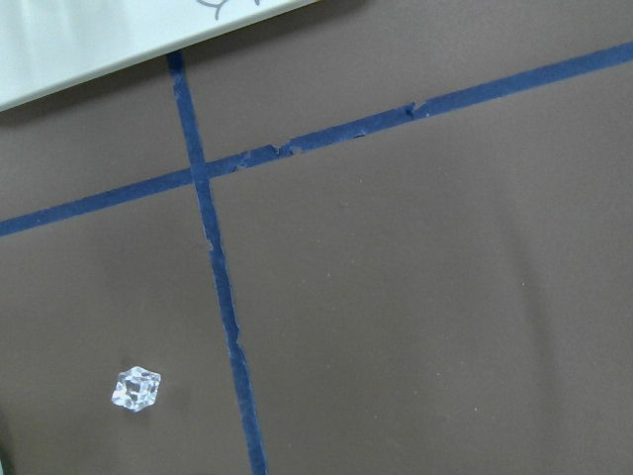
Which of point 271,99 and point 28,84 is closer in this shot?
point 271,99

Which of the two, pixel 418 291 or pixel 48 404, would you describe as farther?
pixel 48 404

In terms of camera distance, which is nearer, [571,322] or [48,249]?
[571,322]

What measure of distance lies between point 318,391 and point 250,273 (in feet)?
0.256

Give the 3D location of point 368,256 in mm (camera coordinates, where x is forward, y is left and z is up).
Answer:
(259, -29, -12)

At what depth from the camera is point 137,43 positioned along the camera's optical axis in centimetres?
28.7

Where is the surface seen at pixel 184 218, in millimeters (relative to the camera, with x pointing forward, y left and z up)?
(280, 81, 11)

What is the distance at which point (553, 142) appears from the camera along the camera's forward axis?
0.803 ft

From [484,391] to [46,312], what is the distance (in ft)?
0.884

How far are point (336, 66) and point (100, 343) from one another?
0.223 m

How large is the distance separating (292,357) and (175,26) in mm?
214

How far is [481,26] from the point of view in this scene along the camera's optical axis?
254 mm

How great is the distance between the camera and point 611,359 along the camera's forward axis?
0.769 feet

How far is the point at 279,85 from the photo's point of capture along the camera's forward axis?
0.896 feet

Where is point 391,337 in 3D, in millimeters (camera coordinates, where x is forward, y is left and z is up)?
(255, -41, -57)

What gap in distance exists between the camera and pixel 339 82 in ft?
0.876

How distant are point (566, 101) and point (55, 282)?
12.66 inches

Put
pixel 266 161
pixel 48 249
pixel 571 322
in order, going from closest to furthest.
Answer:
pixel 571 322, pixel 266 161, pixel 48 249

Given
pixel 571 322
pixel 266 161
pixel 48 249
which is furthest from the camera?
pixel 48 249

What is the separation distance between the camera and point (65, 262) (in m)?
0.293

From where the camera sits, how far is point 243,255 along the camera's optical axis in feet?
0.892

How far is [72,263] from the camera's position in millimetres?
292

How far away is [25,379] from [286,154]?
0.727 ft
